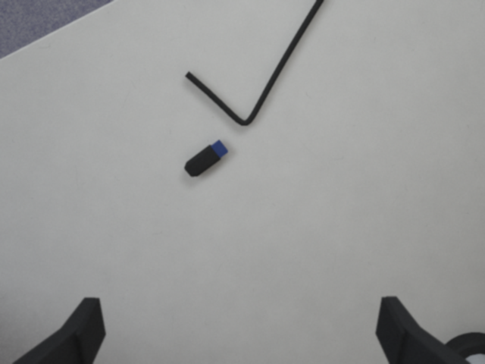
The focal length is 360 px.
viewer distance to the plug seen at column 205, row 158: 40 centimeters
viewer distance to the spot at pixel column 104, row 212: 43 centimeters
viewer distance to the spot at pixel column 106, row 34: 36 centimeters
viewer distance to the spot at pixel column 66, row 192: 42 centimeters
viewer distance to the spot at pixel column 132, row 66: 37 centimeters
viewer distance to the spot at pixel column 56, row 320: 49 centimeters
